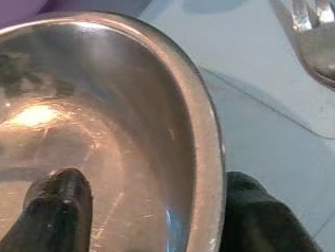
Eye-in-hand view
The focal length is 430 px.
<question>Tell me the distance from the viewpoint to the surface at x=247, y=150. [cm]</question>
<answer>11.6 centimetres</answer>
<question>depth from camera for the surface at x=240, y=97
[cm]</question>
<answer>12.9 centimetres</answer>
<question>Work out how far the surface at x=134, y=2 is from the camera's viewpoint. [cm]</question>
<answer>18.4 centimetres</answer>
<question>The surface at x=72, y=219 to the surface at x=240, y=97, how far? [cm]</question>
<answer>6.9 centimetres</answer>
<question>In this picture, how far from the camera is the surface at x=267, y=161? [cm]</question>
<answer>11.1 centimetres</answer>
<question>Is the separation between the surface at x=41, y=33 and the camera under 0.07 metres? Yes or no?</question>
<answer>no</answer>
